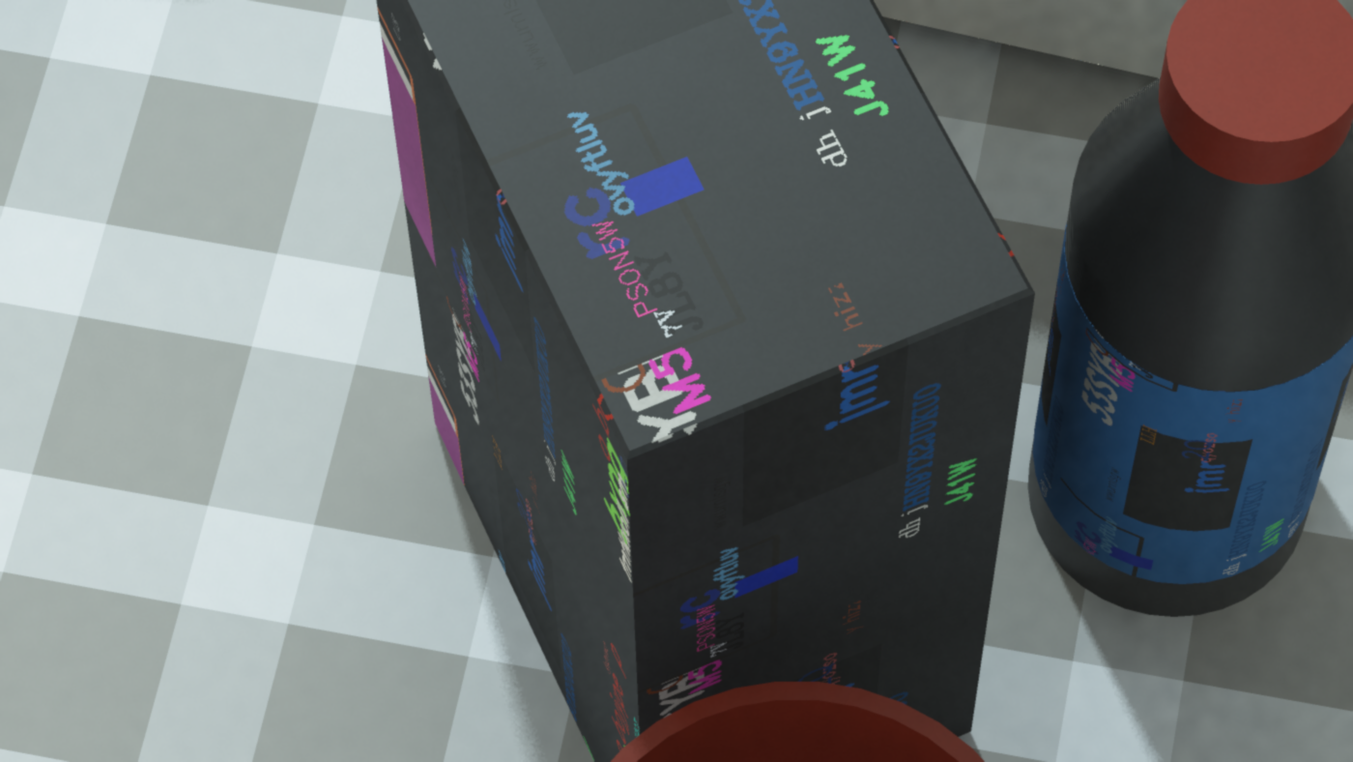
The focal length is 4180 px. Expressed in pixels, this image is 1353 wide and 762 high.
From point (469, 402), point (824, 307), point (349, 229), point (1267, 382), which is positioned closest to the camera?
point (824, 307)

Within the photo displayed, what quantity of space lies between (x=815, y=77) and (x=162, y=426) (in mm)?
208

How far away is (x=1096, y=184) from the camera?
0.666m

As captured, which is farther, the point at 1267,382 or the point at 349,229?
the point at 349,229

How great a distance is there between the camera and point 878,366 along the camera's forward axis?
1.953ft

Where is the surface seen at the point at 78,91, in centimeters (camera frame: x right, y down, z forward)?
(-11.6, -5.6, 80.9)

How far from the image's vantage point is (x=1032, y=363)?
0.781 meters

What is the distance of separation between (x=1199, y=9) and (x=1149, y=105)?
24 millimetres

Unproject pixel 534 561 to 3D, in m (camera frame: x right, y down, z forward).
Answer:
(-0.024, 0.031, 0.718)

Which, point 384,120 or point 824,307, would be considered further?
point 384,120

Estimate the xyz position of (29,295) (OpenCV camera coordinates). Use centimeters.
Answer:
(-12.2, -1.6, 78.9)

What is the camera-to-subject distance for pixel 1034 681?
2.469 feet

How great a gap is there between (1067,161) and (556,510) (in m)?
0.172

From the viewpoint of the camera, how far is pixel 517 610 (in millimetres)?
759

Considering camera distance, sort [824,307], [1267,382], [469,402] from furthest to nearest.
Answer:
[469,402], [1267,382], [824,307]

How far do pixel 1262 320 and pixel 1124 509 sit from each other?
74 millimetres

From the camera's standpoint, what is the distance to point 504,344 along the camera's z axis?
65.4cm

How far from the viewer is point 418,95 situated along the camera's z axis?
63.9 centimetres

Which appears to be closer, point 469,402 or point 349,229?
point 469,402

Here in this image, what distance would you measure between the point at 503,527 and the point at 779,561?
11.0 centimetres

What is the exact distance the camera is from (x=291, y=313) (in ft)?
2.582

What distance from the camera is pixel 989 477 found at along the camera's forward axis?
64.8 centimetres

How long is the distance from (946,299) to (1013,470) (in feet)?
0.589
